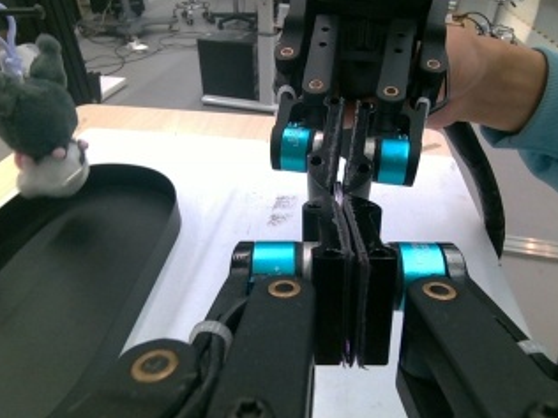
Question: What's the length of the vector from point (534, 320) to point (354, 66), in cm? Just the number.
Answer: 106.6

Question: Of the two, point (424, 184) and point (286, 57), which is closest to the camera?
Answer: point (286, 57)

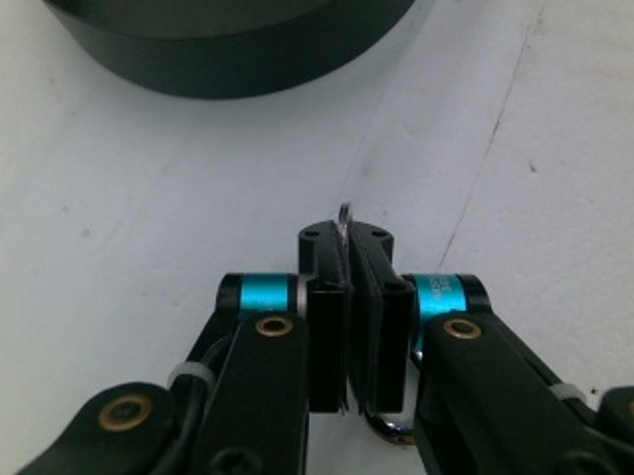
Question: What's the length of the vector from point (377, 46) to point (197, 159), in cm? Just the number.
Answer: 7.2

Question: Of the two, point (197, 220) and point (359, 424), which is closest to the camera?
Answer: point (359, 424)

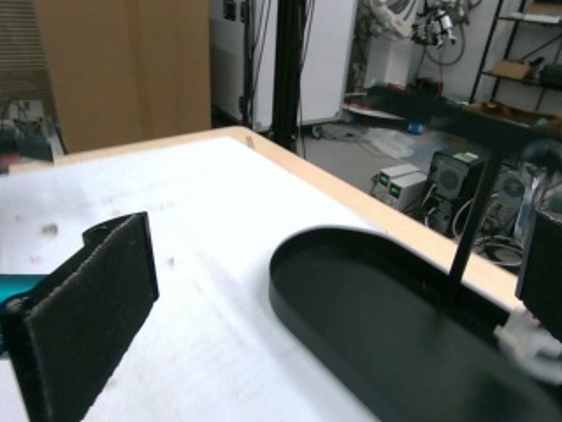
Question: What's the length of the vector from point (548, 268) to point (252, 71), in cm? Just the number.
Answer: 174.7

Question: Of the two, point (425, 71) and point (545, 273), which is closest to the camera?
Answer: point (545, 273)

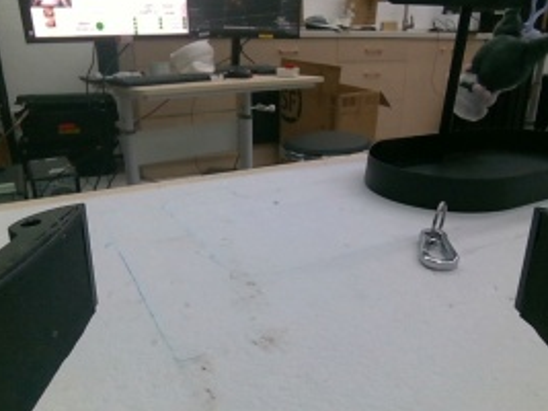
Question: What's the length of the vector from point (415, 379) to point (440, 165), in cm? Just the number.
Answer: 36.2

Question: Of the two, point (126, 116) and point (380, 70), which is closest to the camera?
Answer: point (126, 116)

